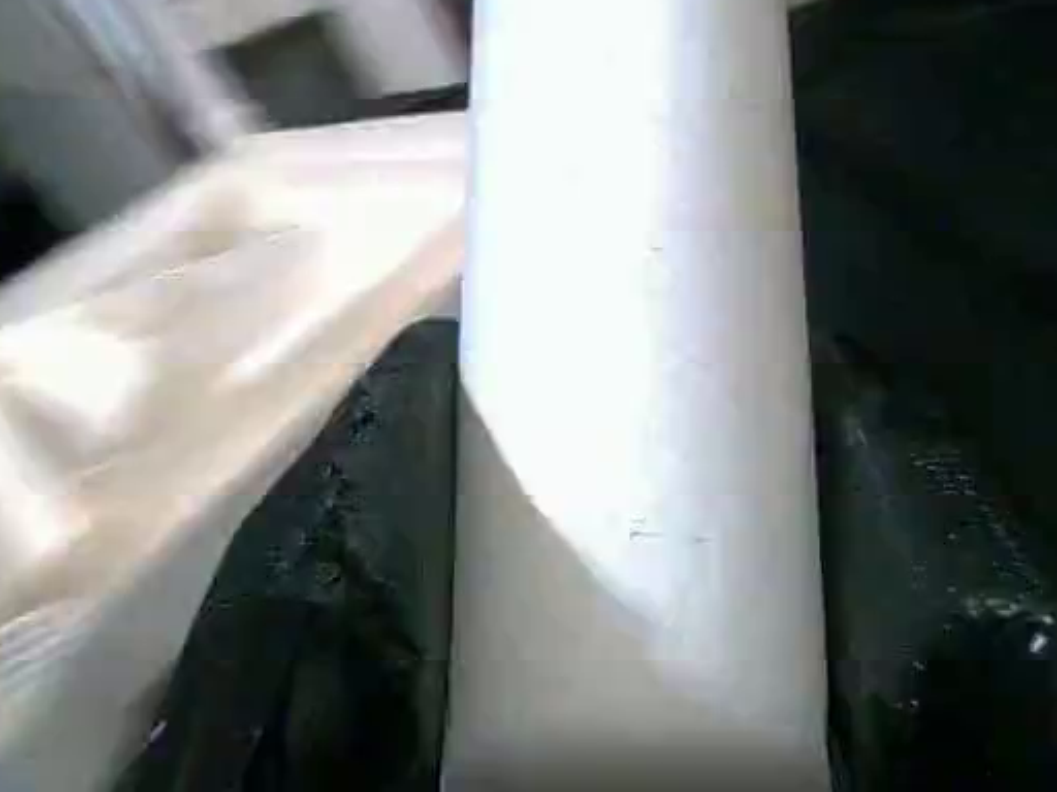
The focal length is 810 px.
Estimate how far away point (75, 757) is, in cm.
21.2
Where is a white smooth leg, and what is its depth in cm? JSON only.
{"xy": [638, 638], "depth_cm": 7.3}
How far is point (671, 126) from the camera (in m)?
0.088
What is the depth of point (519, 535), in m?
0.079
